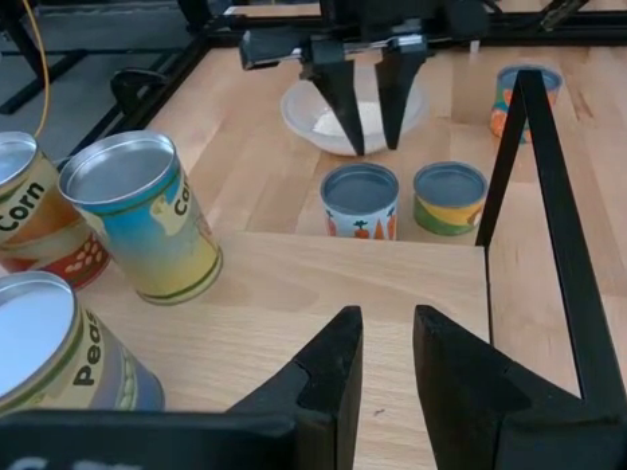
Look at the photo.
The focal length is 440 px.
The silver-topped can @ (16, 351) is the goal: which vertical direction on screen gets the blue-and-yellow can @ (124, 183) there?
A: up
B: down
B
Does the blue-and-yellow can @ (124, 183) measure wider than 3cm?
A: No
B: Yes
B
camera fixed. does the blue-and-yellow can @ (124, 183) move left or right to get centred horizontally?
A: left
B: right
B
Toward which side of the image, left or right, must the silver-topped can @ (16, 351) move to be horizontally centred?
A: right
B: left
A
